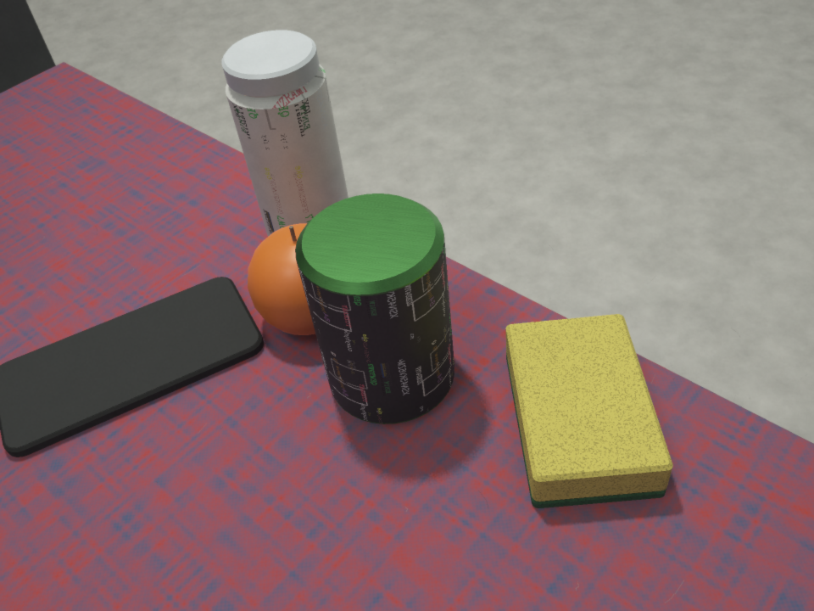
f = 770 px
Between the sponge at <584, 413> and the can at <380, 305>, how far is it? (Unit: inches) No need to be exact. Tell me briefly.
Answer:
It's about 5 in.
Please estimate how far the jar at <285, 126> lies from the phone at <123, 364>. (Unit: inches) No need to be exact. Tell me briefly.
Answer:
roughly 7 in
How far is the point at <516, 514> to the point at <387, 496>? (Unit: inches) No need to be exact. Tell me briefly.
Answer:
Approximately 3 in.
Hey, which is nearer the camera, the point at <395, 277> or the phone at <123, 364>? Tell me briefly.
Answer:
That would be the point at <395, 277>.
